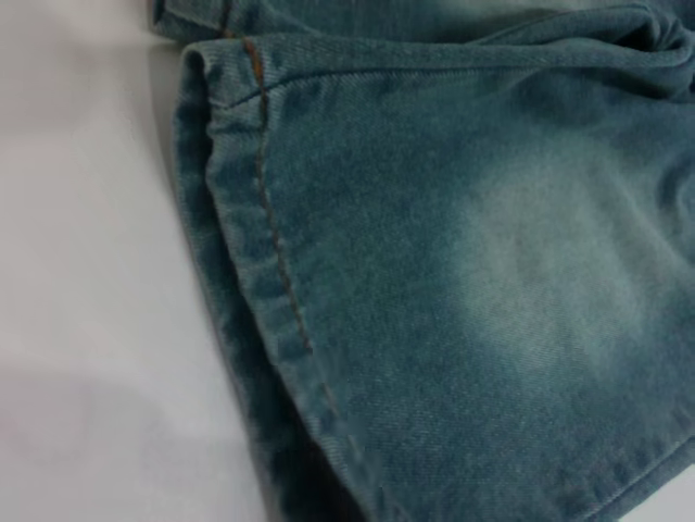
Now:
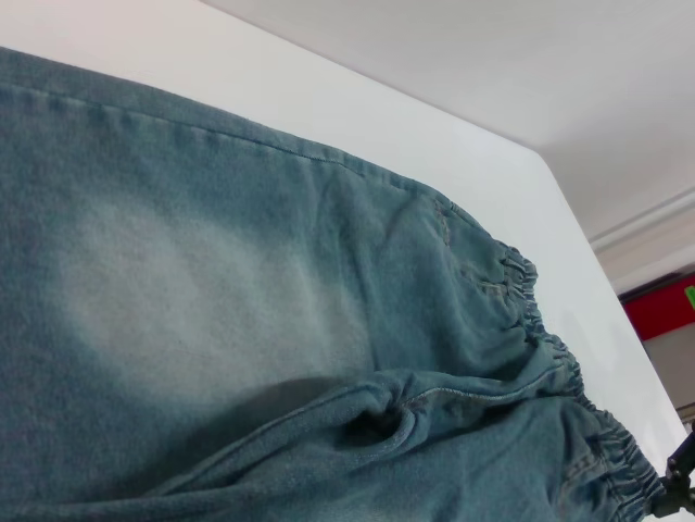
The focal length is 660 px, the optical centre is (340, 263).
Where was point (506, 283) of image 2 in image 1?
out of view
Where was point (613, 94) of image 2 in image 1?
out of view
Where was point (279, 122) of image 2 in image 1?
out of view
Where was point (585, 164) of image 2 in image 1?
out of view
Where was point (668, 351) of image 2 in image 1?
out of view
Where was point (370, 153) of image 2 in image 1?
out of view
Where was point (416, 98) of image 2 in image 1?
out of view
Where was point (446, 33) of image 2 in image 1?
out of view
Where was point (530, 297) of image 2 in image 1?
out of view
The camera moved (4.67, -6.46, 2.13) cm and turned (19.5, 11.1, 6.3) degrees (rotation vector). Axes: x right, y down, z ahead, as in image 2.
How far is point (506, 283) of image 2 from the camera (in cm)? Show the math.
Match in image 1: out of view, so can't triangulate
Depth by eye ≈ 50.8 cm
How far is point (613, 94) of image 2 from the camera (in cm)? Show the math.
Match in image 1: out of view, so can't triangulate
Depth by eye ≈ 69.3 cm
